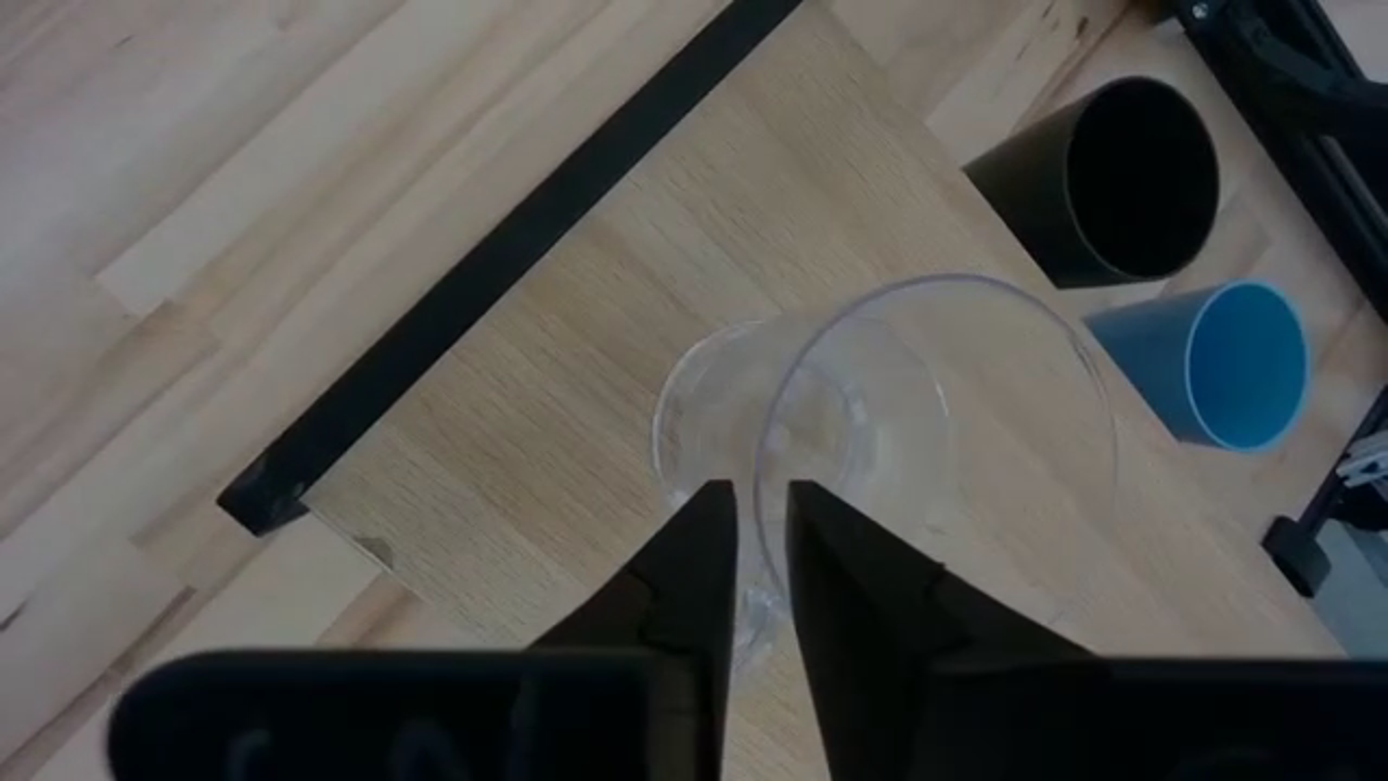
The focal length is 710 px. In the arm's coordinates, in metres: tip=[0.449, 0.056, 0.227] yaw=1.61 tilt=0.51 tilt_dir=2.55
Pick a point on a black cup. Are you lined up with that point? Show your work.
Black cup: pixel (1096, 183)
Going straight down, the gripper lands at: (638, 487)
Error right in the image ≈ 0.222 m
Error up in the image ≈ 0.128 m
Image right, in the arm's axes = (cos(yaw), sin(yaw)) = (cos(1.61), sin(1.61)) = (-0.039, 0.999)
Image up, in the arm's axes = (-sin(yaw), cos(yaw)) = (-0.999, -0.039)
Move = error right * image right + error up * image up = 0.222 * (-0.039, 0.999) + 0.128 * (-0.999, -0.039) = (-0.137, 0.217) m
Target = tip + move = (0.449, 0.056) + (-0.137, 0.217) = (0.312, 0.273) m
Distance to move = sqrt((-0.137)^2 + 0.217^2) = 0.257 m
Lined up (within 0.02 m)? 0.257 >= 0.02, so no
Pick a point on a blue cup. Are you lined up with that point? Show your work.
Blue cup: pixel (1174, 333)
Going straight down, the gripper lands at: (638, 487)
Error right in the image ≈ 0.270 m
Error up in the image ≈ 0.062 m
Image right, in the arm's axes = (cos(yaw), sin(yaw)) = (cos(1.61), sin(1.61)) = (-0.039, 0.999)
Image up, in the arm's axes = (-sin(yaw), cos(yaw)) = (-0.999, -0.039)
Move = error right * image right + error up * image up = 0.270 * (-0.039, 0.999) + 0.062 * (-0.999, -0.039) = (-0.072, 0.267) m
Target = tip + move = (0.449, 0.056) + (-0.072, 0.267) = (0.377, 0.323) m
Distance to move = sqrt((-0.072)^2 + 0.267^2) = 0.277 m
Lined up (within 0.02 m)? 0.277 >= 0.02, so no
